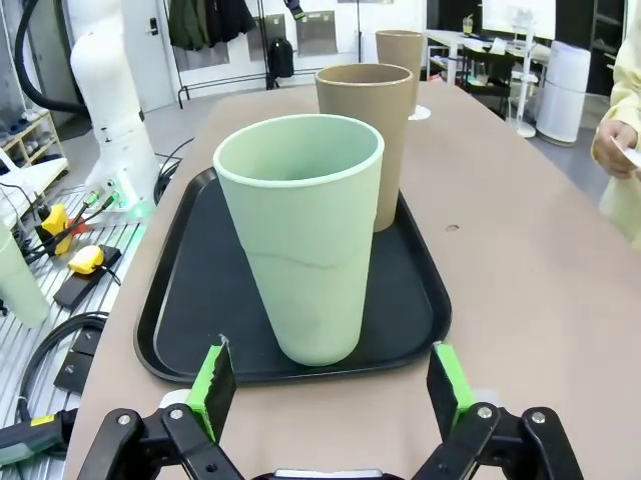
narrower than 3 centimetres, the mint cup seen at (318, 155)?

No.

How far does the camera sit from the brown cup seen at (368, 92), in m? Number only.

0.262

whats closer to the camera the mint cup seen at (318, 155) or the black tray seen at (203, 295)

mint cup

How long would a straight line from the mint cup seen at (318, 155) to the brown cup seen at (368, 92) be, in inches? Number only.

3.5

